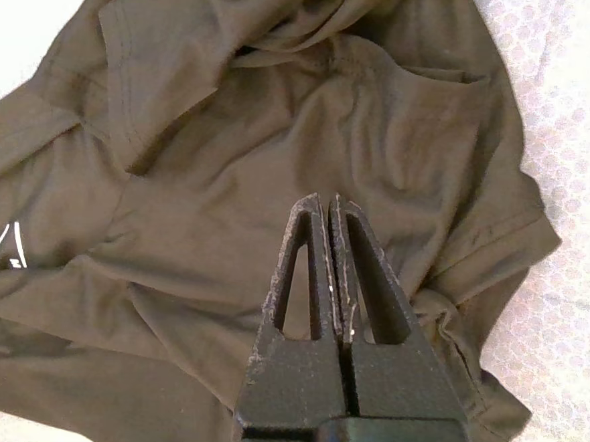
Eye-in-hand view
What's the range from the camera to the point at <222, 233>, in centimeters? about 25.7 cm
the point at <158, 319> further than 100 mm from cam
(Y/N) Y
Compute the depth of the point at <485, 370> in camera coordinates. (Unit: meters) about 0.212 m
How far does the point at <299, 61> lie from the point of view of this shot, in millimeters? about 231 mm
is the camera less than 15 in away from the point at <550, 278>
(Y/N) Y
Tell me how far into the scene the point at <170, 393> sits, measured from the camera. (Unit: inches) about 11.1 in
